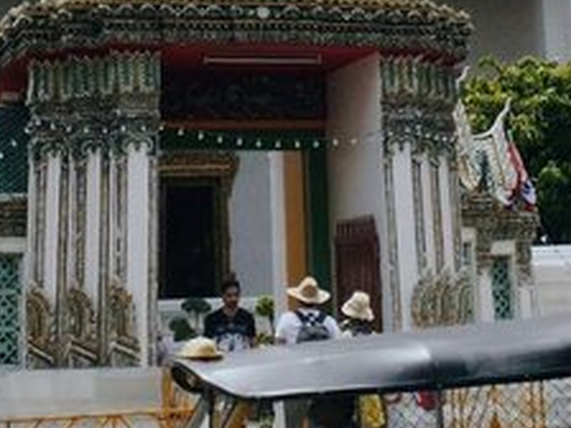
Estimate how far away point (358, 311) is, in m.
8.973
